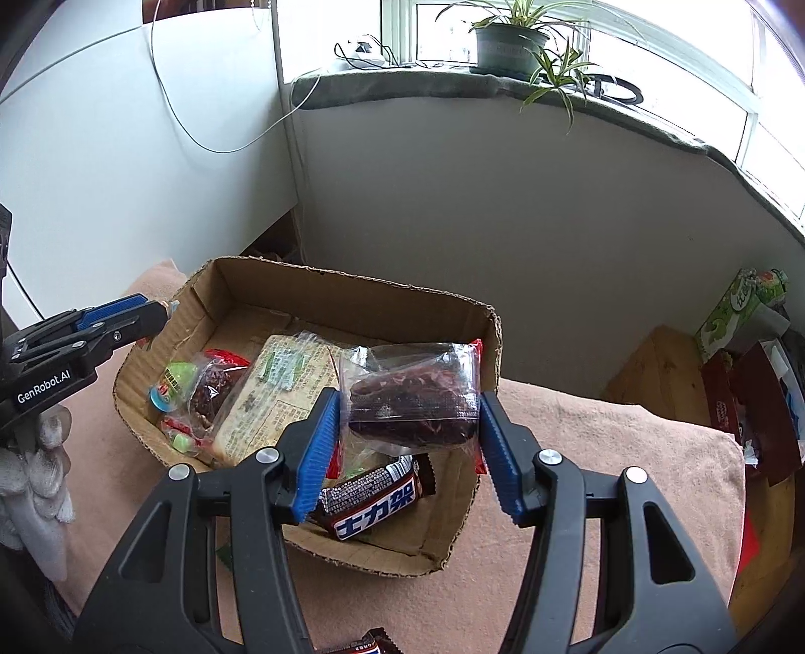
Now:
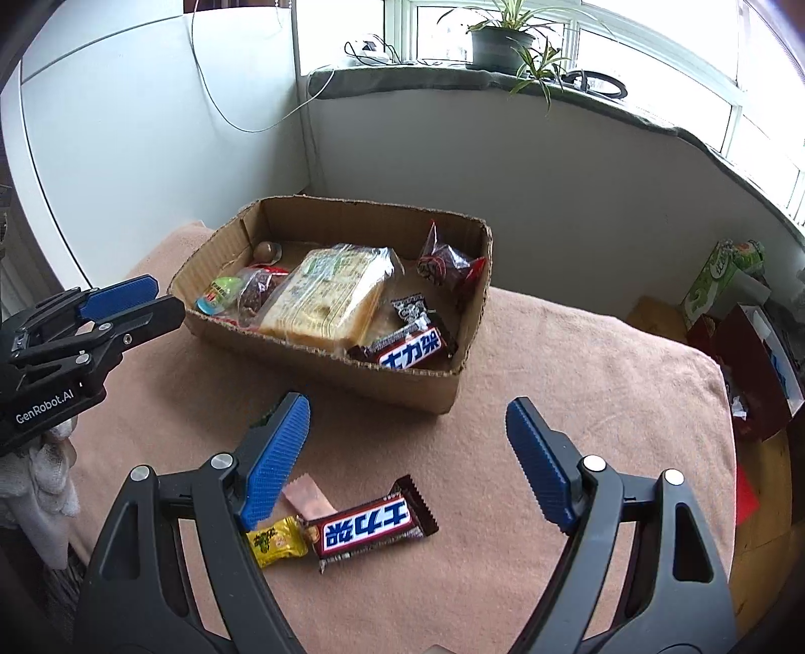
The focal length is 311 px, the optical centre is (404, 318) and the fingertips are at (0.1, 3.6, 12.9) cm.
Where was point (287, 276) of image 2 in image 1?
[242, 375]
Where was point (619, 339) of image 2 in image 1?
[643, 440]
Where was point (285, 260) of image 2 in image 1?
[245, 343]
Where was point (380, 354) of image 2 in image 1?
[337, 519]
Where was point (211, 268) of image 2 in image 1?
[161, 351]
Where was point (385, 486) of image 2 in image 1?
[359, 626]
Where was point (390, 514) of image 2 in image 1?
out of view
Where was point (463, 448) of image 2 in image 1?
[445, 594]
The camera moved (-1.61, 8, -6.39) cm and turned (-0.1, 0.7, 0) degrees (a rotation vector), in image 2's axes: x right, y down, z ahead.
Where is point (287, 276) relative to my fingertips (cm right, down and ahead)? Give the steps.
In image 1: (242, 375)
Lens distortion: too large to triangulate
Depth by eye ~ 25.6 cm
Right of the camera ~ -10.3 cm
Down from the camera ~ -3.7 cm
From the fingertips = (right, down, depth) - fingertips = (-10.3, -3.7, 25.6) - (0.1, 3.6, 12.9) = (-10.4, -7.3, 12.7) cm
If I closed now, would that point be between the fingertips? no
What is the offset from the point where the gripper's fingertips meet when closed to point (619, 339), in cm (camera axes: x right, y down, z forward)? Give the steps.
In image 1: (643, 440)
Lens distortion: too large to triangulate
Depth by eye ~ 25.3 cm
Right of the camera ~ 21.1 cm
Down from the camera ~ 2.1 cm
From the fingertips = (right, down, depth) - fingertips = (21.1, 2.1, 25.3) - (0.1, 3.6, 12.9) = (21.0, -1.5, 12.4) cm
If I closed now, would that point be between the fingertips? no
